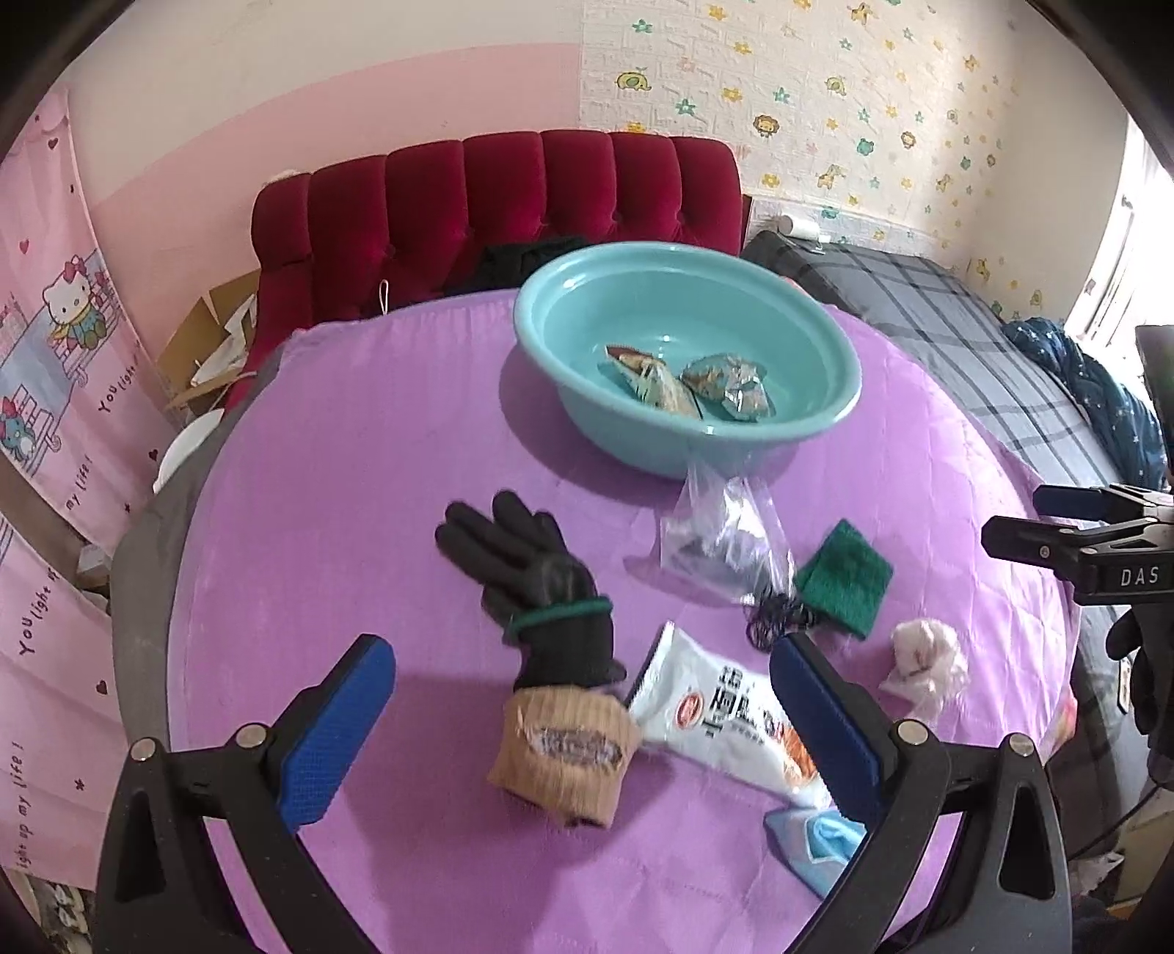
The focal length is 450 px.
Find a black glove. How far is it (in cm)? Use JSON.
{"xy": [540, 594], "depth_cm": 24.0}
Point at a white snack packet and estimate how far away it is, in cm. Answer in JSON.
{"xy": [695, 704], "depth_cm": 22.5}
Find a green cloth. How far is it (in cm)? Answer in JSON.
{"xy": [845, 577], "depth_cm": 27.7}
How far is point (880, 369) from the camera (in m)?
0.432
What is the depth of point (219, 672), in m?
0.219
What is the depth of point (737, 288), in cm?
38.5
